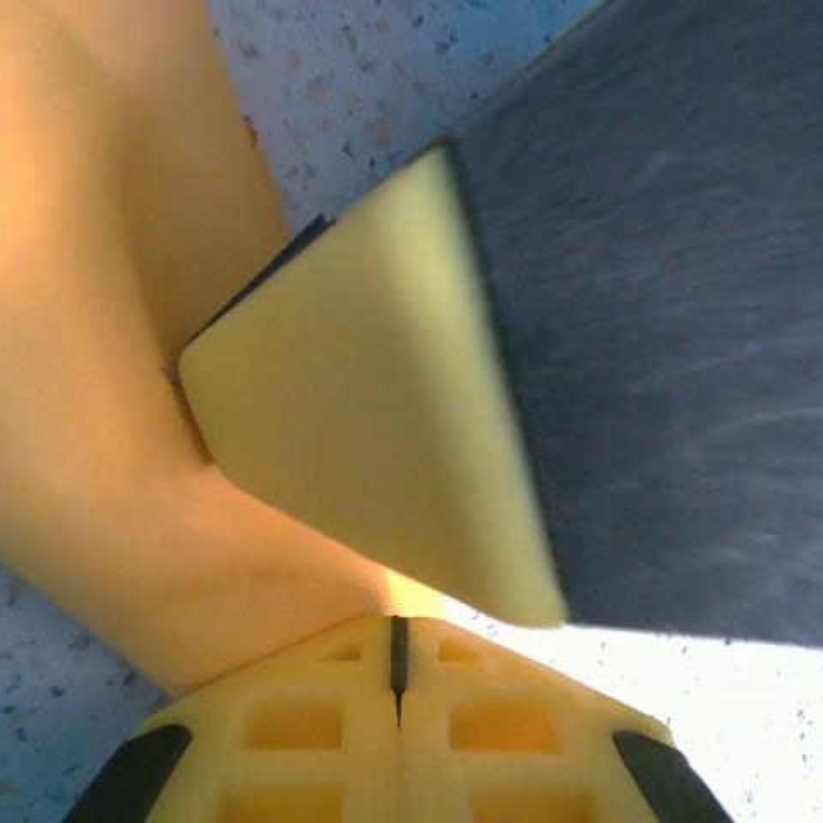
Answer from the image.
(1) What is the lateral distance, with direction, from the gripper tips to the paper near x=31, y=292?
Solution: left: 1.4 inches
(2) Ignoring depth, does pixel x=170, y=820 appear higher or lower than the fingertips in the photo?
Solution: lower
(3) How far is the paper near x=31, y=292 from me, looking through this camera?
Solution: ~2.5 inches
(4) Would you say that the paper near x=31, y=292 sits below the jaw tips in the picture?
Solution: no
